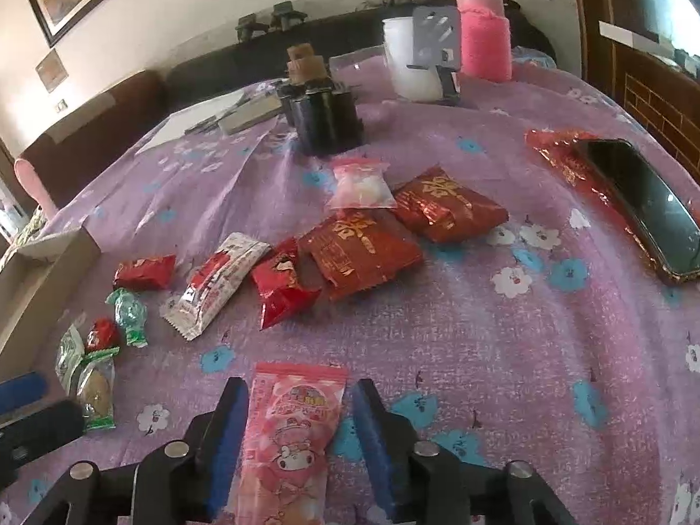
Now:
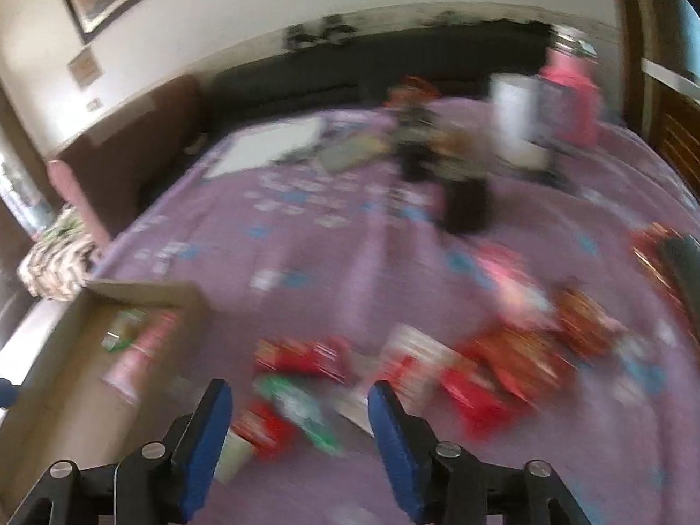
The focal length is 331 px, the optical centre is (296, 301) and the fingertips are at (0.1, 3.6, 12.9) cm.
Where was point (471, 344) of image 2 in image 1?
[296, 240]
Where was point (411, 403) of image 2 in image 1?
[209, 293]
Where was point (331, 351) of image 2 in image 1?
[163, 262]
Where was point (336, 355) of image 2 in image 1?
[166, 264]
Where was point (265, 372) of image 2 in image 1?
[114, 289]
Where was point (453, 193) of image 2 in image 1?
[306, 115]
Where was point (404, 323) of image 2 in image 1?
[238, 232]
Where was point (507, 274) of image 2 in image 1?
[348, 172]
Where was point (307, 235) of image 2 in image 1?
[187, 181]
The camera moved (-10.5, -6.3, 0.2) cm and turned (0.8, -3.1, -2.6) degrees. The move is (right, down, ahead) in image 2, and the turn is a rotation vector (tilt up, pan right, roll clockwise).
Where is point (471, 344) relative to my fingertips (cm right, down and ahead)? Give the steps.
Match in image 1: (296, 240)
Lens distortion: too large to triangulate
Depth ≈ 19.5 cm
Right of the camera ≈ 11.5 cm
Down from the camera ≈ 2.8 cm
Offset = (right, down, depth) − fingertips = (11.5, 2.8, 19.5) − (0.1, 3.6, 12.9) = (11.4, -0.8, 6.6) cm
If I closed now, would that point be between the fingertips? no
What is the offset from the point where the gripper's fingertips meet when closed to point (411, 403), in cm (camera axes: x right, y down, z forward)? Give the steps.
Match in image 1: (209, 293)
Lens distortion: small
With the camera's turn undone = (209, 293) rotated by (-0.8, 3.1, 2.6) degrees = (228, 294)
Disparity in x = 228 − 411 = -183 px
Pixels from centre = 228 − 296 = -68 px
Depth = (focal length × move right − pixels from centre × move ahead) / disparity = (331 × (-10.5) − (-68) × 0.2) / (-183) = (-3475.5 − (-13.6)) / (-183) = -3461.9 / (-183) = 18.9 cm
Right of the camera ≈ 7.1 cm
Down from the camera ≈ 6.4 cm
Offset = (right, down, depth) − fingertips = (7.1, 6.4, 18.9) − (0.1, 3.6, 12.9) = (7.0, 2.8, 6.0) cm
If I closed now, would that point be between the fingertips? no
